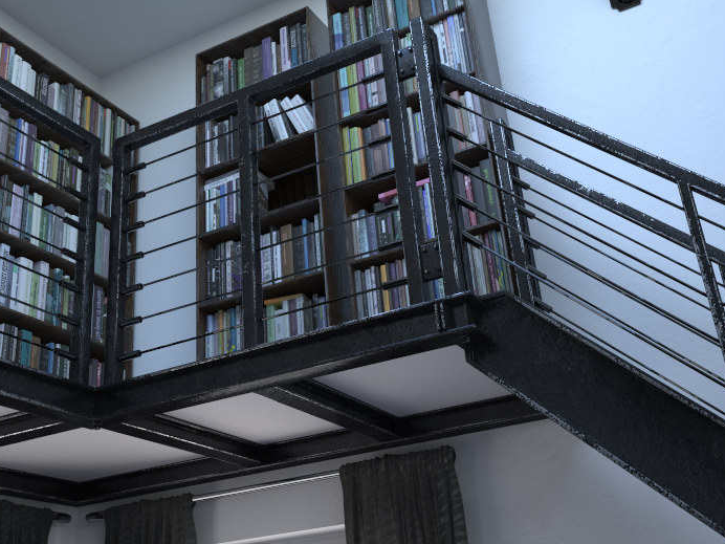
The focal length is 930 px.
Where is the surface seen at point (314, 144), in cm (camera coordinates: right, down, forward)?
(-18, -49, 351)

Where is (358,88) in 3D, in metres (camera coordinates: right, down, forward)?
(-0.01, -0.68, 3.40)

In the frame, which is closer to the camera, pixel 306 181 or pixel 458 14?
pixel 458 14

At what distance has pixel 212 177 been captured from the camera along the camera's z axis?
12.1 ft

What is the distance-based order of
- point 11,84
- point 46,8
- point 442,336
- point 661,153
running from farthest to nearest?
1. point 46,8
2. point 661,153
3. point 11,84
4. point 442,336

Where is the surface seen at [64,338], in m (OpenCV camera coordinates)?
(-1.16, 0.26, 3.58)

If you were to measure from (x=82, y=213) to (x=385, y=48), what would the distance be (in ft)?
3.48

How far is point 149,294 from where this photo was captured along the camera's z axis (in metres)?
3.95

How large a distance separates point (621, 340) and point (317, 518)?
1.19 meters

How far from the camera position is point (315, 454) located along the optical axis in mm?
3223

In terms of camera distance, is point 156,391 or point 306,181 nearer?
point 156,391

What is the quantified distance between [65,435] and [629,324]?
6.03ft

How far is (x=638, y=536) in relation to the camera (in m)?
2.74

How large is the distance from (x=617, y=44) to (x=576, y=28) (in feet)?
0.57

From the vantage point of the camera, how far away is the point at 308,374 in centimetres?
236

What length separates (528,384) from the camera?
2141 millimetres

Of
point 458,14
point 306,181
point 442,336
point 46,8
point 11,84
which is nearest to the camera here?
point 442,336

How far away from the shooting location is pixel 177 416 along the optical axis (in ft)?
9.56

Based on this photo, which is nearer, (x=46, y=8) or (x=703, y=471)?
(x=703, y=471)

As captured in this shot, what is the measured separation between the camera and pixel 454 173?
241cm

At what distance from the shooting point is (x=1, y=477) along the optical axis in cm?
338

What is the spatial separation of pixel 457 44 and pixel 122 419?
1.71 meters

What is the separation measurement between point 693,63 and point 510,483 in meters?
1.51
